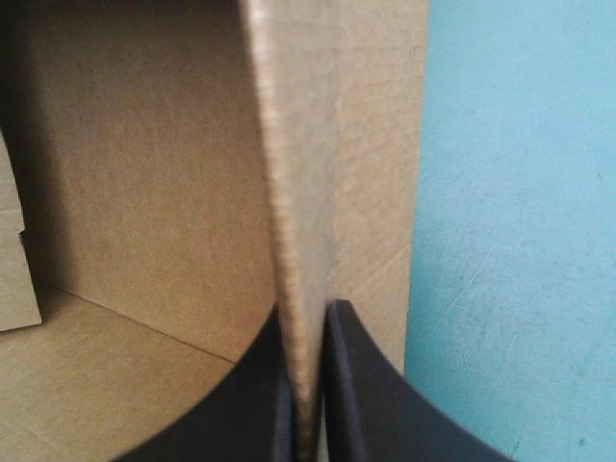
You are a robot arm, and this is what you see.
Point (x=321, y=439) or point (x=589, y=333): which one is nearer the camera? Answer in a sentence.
From the camera's viewpoint, the closer of point (x=321, y=439) and point (x=589, y=333) is point (x=321, y=439).
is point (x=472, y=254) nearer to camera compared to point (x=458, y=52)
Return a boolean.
true
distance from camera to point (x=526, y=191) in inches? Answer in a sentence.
Looking through the camera, point (x=526, y=191) is about 13.4 in away.
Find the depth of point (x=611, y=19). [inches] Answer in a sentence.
Measured from the camera, point (x=611, y=19) is 14.3 in away.
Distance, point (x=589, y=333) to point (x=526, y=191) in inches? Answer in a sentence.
The straight-line distance between point (x=589, y=333) and point (x=526, y=191) is 4.0 in.
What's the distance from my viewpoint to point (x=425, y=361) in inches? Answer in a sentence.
Point (x=425, y=361) lies at roughly 12.8 in from the camera.
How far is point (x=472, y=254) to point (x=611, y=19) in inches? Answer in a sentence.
A straight line from point (x=472, y=254) to point (x=611, y=19) would be 8.3 in long.
